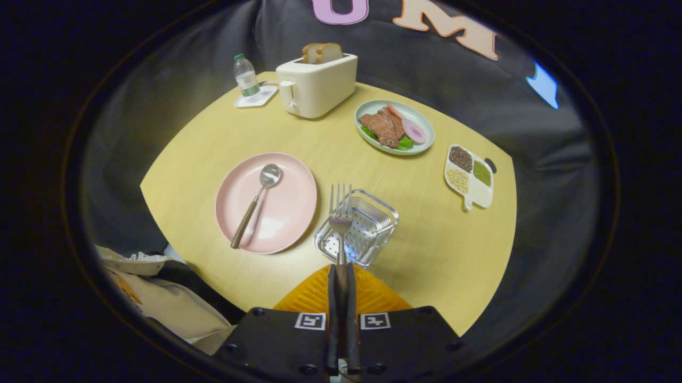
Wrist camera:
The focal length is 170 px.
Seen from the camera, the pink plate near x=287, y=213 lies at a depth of 0.304 meters.
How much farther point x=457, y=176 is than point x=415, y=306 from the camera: 0.083 meters.
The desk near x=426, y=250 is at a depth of 0.289 meters.
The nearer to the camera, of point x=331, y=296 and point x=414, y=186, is point x=331, y=296.
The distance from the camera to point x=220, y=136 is 0.382 meters.
